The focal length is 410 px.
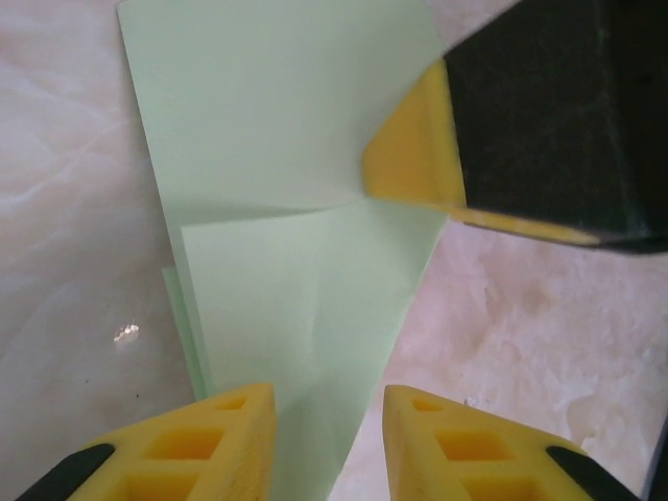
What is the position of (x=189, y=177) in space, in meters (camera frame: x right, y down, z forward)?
(-0.049, -0.027, 0.145)

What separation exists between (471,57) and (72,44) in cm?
12.7

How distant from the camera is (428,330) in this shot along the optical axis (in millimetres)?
193

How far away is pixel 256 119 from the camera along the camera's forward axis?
0.524ft

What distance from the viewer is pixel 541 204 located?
7.6 centimetres

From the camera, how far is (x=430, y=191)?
3.59 inches

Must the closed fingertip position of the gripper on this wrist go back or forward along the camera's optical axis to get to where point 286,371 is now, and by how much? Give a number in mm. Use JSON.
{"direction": "forward", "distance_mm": 33}

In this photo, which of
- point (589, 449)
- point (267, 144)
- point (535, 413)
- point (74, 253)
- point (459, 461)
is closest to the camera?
point (459, 461)

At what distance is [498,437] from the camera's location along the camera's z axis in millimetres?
68

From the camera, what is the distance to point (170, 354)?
0.131m

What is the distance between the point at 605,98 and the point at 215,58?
0.449ft

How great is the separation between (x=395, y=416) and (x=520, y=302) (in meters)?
0.185

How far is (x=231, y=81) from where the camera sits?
0.523 ft

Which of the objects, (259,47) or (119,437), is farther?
(259,47)

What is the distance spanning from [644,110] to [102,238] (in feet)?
0.452

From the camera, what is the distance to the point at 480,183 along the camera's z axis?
81mm

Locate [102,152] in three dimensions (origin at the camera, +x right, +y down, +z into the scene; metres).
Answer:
(-0.073, -0.033, 0.132)

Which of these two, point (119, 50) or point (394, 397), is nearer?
point (394, 397)

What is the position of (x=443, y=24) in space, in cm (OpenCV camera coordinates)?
(7.1, -14.2, 25.1)

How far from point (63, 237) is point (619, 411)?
33.3 centimetres

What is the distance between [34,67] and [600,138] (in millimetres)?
153

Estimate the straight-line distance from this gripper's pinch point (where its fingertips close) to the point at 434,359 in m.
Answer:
0.111

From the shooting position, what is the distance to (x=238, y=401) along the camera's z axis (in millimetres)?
81

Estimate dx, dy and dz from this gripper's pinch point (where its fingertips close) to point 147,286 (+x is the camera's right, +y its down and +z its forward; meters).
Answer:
(-0.058, -0.024, 0.038)

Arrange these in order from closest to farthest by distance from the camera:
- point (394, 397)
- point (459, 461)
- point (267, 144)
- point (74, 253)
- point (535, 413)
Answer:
1. point (459, 461)
2. point (394, 397)
3. point (74, 253)
4. point (267, 144)
5. point (535, 413)

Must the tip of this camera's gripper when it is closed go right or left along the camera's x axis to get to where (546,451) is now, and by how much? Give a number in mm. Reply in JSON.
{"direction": "right", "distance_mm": 33}
